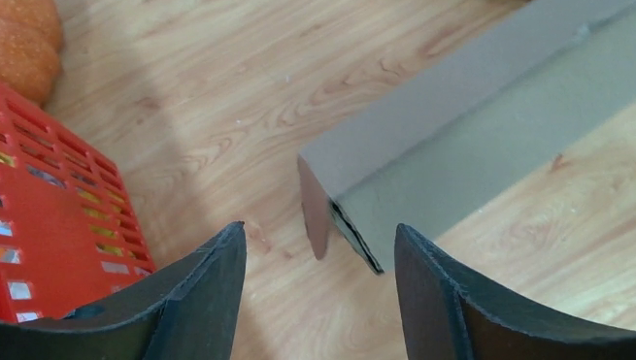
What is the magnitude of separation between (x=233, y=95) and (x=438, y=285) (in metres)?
0.364

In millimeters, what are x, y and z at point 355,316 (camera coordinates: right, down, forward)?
(33, 121, 369)

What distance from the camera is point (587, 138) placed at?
0.380 metres

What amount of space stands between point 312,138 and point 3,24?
0.275 metres

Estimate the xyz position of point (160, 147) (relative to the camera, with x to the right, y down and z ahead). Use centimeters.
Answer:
(-15.6, -3.3, 41.8)

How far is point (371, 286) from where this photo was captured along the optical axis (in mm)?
373

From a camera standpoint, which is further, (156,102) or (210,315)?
(156,102)

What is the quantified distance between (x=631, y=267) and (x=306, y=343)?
11.40 inches

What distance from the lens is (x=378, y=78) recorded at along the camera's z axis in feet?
1.348

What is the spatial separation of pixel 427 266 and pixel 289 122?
1.054 ft

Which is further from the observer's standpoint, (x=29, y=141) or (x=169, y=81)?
(x=169, y=81)

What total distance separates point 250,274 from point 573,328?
34.2 centimetres

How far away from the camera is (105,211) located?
0.332 metres

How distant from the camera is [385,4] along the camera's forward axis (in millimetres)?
426

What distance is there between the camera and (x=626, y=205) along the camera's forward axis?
1.198 feet

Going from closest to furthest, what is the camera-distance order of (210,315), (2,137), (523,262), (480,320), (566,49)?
(480,320)
(210,315)
(566,49)
(2,137)
(523,262)

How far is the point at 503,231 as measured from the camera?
371 mm

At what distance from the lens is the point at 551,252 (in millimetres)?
363

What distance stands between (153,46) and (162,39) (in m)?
0.012

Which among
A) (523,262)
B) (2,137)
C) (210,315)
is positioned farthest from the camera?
(523,262)

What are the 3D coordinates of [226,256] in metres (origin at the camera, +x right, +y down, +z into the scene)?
(-0.025, 0.021, 0.117)

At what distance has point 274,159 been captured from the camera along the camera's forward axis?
15.93 inches

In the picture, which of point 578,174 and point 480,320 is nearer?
point 480,320
